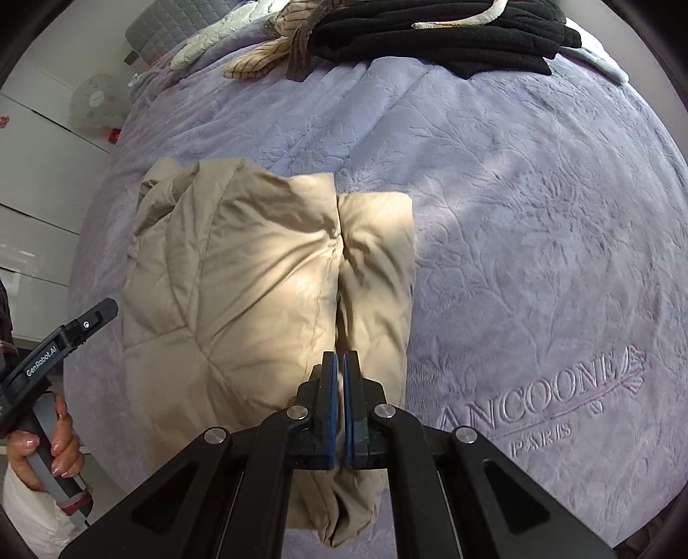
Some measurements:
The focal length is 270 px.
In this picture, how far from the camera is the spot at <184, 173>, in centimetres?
18.5
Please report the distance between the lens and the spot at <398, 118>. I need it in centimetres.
23.3
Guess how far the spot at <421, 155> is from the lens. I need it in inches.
8.6
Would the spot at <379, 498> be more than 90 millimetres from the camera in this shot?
Yep
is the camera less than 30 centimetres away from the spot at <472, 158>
Yep
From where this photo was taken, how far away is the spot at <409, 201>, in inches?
6.6
